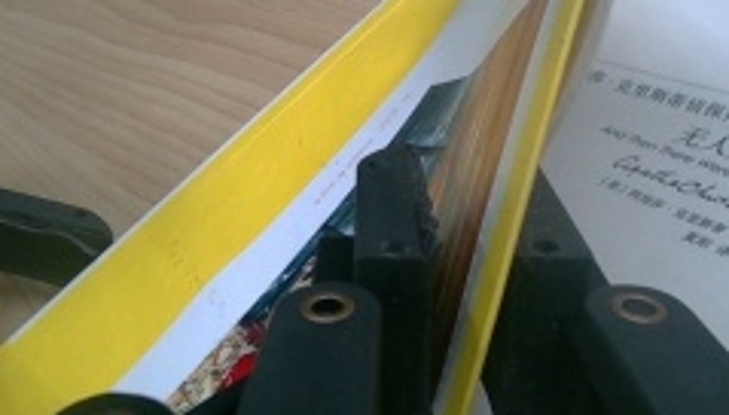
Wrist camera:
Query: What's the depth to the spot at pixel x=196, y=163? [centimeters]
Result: 21.4cm
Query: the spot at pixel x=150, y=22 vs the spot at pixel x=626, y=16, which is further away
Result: the spot at pixel x=150, y=22
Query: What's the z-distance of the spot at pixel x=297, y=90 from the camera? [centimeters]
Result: 19.2cm
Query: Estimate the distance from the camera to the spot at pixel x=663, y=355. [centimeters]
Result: 6.3cm
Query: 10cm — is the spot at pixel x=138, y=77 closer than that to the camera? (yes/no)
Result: no
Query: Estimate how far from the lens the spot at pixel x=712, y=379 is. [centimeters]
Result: 6.0cm
